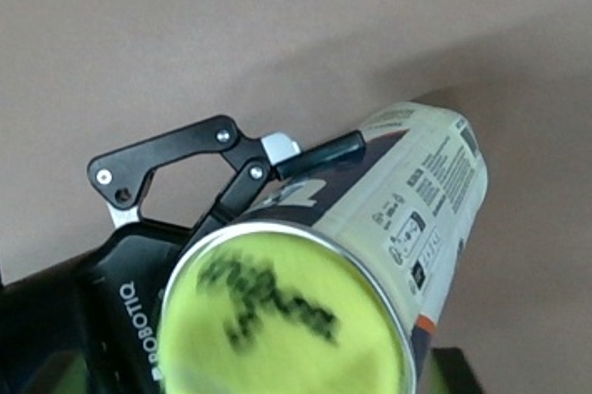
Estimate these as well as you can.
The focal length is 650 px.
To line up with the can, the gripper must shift right.
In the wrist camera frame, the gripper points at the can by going up.
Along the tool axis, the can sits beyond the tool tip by 13mm.
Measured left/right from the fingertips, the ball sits 7mm to the right.
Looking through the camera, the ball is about 144mm away.
